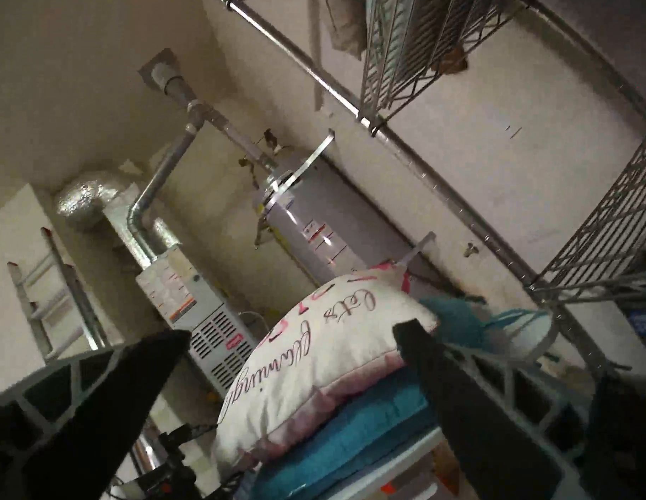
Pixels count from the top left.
Q1. Judging from the image, how far is the spot at 207,362 from the spot at 37,245? Give it in cm. Digits only.
A1. 141

Q2. Is the spot at 207,362 in front of the spot at 365,5, as seen from the camera? (yes/no)
A2. no

Q3. Can you estimate how far the spot at 278,169 is from the spot at 58,129? Give it in cm. Digits only.
A3. 156

Q4. how far apart the spot at 141,168 and the spot at 462,219
Give it in cm. Digits only.
A4. 300

Q5. So how far away from us is the spot at 462,219 in this picture? Give it in cm. Digits only.
A5. 51

Q6. Estimate the camera's range to the spot at 278,169. Give it in cm. Digits only.
A6. 234

